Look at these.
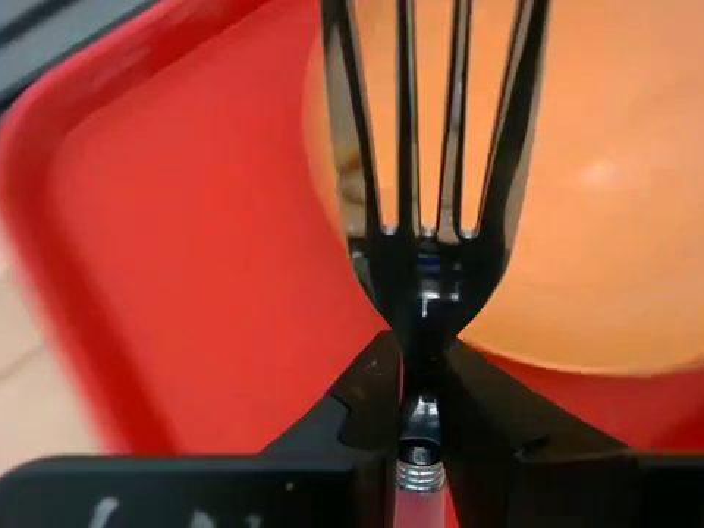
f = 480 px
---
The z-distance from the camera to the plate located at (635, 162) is 24.0cm.
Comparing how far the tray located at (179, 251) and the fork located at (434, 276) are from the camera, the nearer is the fork.
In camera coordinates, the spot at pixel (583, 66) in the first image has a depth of 25.5cm.
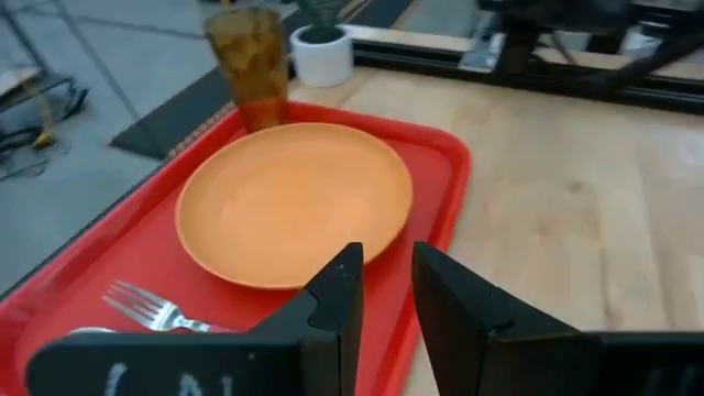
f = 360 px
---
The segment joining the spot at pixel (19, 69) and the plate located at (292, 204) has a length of 326.5cm.
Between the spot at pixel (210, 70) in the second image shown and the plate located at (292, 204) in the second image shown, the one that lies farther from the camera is the spot at pixel (210, 70) in the second image shown.
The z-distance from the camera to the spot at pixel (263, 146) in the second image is 46.3cm.
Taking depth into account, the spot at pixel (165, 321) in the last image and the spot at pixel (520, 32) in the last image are 61.1cm apart.
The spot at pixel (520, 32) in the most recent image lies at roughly 54.9cm from the camera.
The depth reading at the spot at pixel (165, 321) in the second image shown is 31.4cm.
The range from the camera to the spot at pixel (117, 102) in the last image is 233.9cm.
